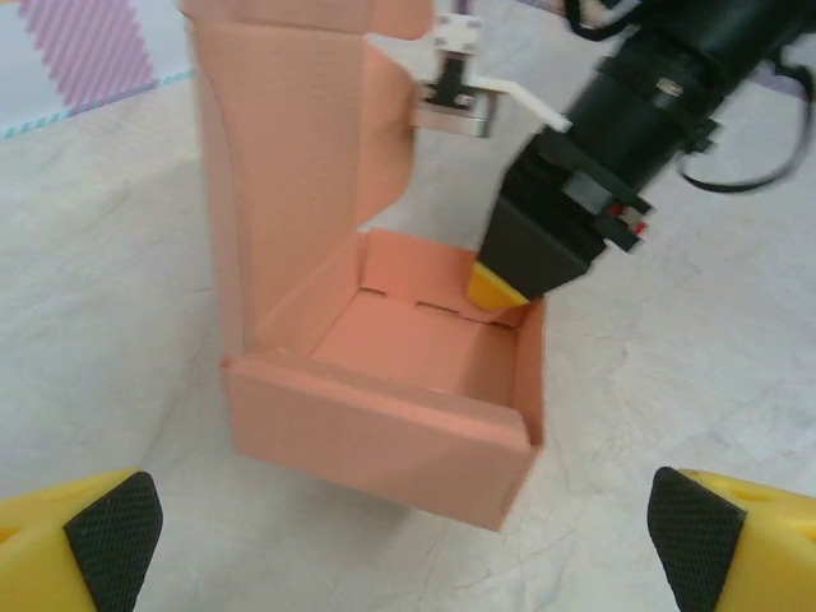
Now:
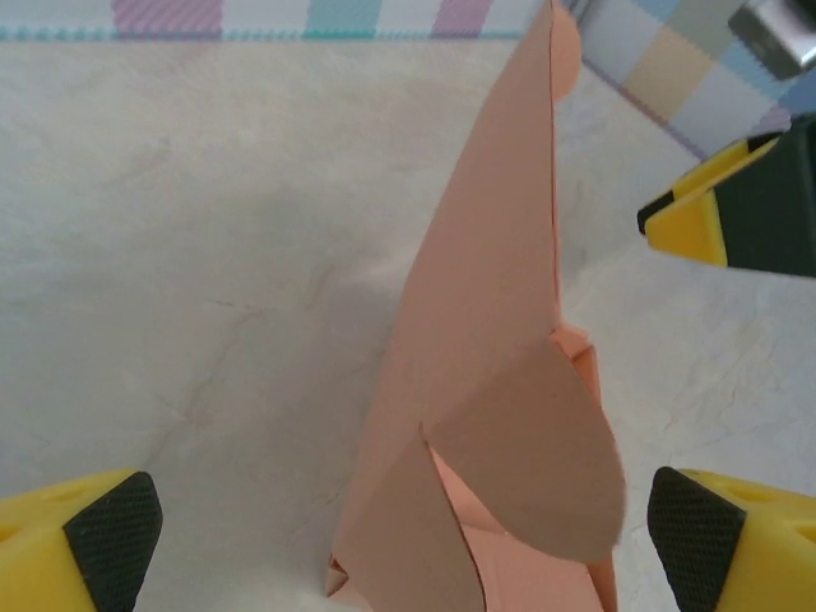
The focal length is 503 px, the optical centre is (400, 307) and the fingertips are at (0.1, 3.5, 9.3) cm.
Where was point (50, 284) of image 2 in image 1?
[60, 315]
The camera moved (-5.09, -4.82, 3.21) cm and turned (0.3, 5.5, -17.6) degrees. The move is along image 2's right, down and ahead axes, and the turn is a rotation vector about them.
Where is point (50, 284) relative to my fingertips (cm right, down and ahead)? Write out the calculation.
In image 1: (60, 315)
Lens distortion: small
Without the rotation = (60, 315) rotated by (-0.3, -5.5, 17.6) degrees = (0, 200)
Parallax in y = 200 - 284 = -84 px
Pixels from centre = 200 - 307 = -107 px
Depth = (focal length * move down - pixels from centre * move ahead) / parallax = (503 * (-4.82) - (-107) * 3.21) / (-84) = (-2424.46 - (-343.47)) / (-84) = -2080.99 / (-84) = 24.8 cm
Right of the camera ~ -17.5 cm
Down from the camera ~ -1.1 cm
From the fingertips = (right, down, depth) - fingertips = (-17.5, -1.1, 24.8) - (0.1, 3.5, 9.3) = (-17.6, -4.6, 15.5) cm
Would closing now pinch that exact spot? no
